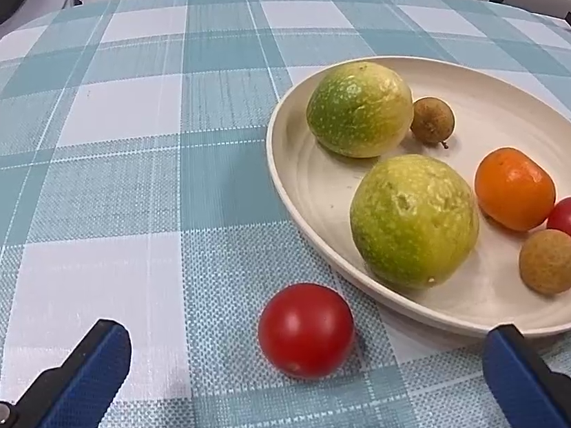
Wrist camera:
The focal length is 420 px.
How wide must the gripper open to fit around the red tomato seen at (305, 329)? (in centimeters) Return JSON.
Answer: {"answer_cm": 3.3}
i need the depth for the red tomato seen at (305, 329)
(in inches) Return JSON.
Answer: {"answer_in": 5.2}
